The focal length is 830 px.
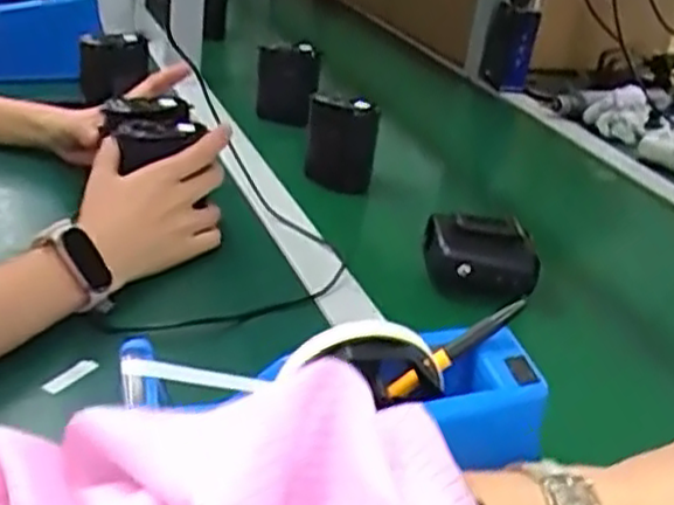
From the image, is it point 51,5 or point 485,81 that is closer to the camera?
point 51,5

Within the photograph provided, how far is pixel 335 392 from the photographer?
279 millimetres

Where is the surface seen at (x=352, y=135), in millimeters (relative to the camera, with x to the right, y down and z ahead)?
(15, -112, 795)

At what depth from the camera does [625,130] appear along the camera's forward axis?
1.10m

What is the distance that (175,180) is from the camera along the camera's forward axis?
0.62 m

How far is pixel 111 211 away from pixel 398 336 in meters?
0.31

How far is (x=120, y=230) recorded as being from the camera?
0.60 meters

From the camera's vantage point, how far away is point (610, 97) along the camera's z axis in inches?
43.28

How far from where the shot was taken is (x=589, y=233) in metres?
1.24

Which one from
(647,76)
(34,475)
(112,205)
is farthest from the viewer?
(647,76)

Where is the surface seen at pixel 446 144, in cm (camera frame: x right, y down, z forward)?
(18.0, -17.7, 135.7)

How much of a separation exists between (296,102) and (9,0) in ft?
1.08

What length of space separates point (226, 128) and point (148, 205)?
103mm

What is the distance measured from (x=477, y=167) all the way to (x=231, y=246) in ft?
2.48

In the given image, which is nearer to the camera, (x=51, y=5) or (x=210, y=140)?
(x=210, y=140)

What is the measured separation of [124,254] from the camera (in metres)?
0.60

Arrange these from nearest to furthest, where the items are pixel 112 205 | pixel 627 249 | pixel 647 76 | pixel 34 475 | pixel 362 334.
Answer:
1. pixel 34 475
2. pixel 362 334
3. pixel 112 205
4. pixel 627 249
5. pixel 647 76

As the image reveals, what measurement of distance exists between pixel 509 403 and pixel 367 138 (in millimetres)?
467

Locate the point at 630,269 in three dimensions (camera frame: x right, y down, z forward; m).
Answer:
(0.428, 0.025, 1.198)

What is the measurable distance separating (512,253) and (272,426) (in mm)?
405

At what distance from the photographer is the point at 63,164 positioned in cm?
72.2

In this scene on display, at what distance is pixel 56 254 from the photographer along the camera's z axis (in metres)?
0.52

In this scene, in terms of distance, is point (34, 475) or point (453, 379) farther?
point (453, 379)
